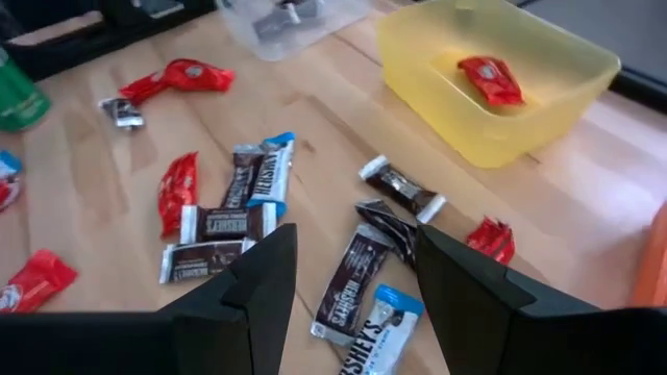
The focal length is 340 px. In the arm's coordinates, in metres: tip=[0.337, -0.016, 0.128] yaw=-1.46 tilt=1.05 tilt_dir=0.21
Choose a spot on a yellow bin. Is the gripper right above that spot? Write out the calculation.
Yellow bin: pixel (542, 115)
Going straight down, the gripper lands at: (382, 344)
Error right in the image ≈ 0.132 m
Error up in the image ≈ 0.143 m
Image right, in the arm's axes = (cos(yaw), sin(yaw)) = (cos(-1.46), sin(-1.46)) = (0.111, -0.994)
Image up, in the arm's axes = (-sin(yaw), cos(yaw)) = (0.994, 0.111)
Move = error right × image right + error up × image up = 0.132 × (0.111, -0.994) + 0.143 × (0.994, 0.111) = (0.157, -0.115) m
New position = tip + move = (0.337, -0.016) + (0.157, -0.115) = (0.494, -0.131) m
Length of the move = √(0.157² + (-0.115)²) = 0.195 m
Lined up (within 0.02 m)? 0.195 ≥ 0.02, so no
